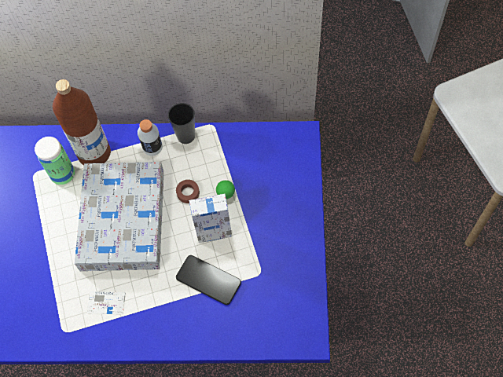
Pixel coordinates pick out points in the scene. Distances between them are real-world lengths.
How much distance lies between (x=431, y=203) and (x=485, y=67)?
0.551 metres

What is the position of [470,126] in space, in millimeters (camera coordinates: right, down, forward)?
(696, -196, 2350)

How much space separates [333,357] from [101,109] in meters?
1.128

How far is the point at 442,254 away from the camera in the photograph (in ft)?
8.697

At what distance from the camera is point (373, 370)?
2479mm

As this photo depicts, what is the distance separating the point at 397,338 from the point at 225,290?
1.003 metres

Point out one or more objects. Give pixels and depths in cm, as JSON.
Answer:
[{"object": "card", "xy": [106, 302], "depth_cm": 174.1}, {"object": "jar", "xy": [54, 160], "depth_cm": 177.3}]

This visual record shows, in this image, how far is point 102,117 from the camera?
239.4 centimetres

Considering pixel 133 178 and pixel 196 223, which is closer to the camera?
pixel 196 223

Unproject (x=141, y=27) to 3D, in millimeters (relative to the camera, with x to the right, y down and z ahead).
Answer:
(-294, -433, 1979)

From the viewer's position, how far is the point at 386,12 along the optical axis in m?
3.136

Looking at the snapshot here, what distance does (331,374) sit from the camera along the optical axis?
2.478m

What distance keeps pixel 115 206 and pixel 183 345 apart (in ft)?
1.224

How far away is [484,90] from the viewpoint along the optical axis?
2408 mm

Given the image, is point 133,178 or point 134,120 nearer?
point 133,178

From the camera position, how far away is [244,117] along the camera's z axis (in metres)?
2.392

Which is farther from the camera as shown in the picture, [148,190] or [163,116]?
[163,116]

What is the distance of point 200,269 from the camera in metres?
1.762
